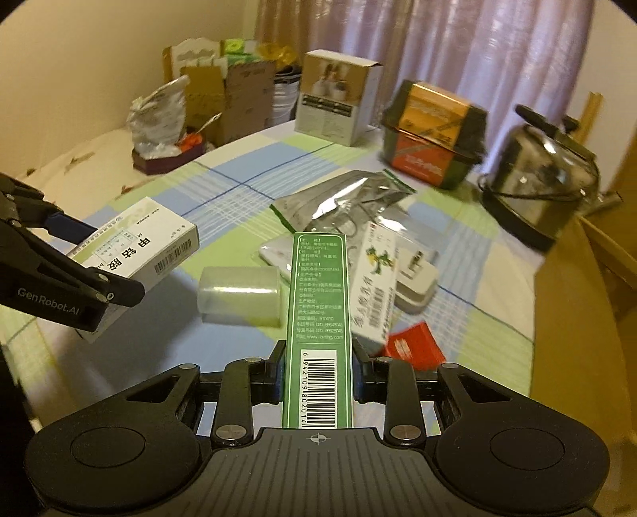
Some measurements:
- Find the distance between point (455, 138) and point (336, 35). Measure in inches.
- 52.9 in
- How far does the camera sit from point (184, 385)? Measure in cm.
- 7.5 cm
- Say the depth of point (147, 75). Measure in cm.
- 117.5 cm
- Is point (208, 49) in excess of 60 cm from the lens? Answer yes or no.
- yes
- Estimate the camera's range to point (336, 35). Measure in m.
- 1.221 m
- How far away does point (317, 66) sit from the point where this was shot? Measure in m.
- 0.478 m
